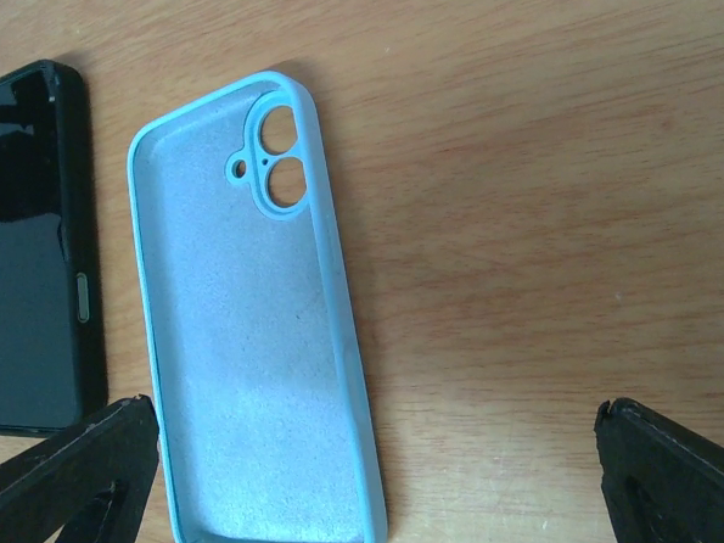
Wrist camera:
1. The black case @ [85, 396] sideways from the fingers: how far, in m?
0.111 left
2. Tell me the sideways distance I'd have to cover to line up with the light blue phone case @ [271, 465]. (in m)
0.034 left
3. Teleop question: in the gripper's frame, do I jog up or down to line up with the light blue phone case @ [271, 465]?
down
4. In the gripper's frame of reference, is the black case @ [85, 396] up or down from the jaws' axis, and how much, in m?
0.056 down
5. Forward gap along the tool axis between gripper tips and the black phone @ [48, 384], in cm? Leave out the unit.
7.4
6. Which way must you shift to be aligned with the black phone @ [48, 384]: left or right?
left
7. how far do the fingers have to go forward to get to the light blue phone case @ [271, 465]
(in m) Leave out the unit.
0.038
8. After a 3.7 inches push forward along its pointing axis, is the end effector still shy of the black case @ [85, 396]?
nope
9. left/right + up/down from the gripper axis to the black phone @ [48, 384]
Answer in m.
0.130 left, then 0.055 down
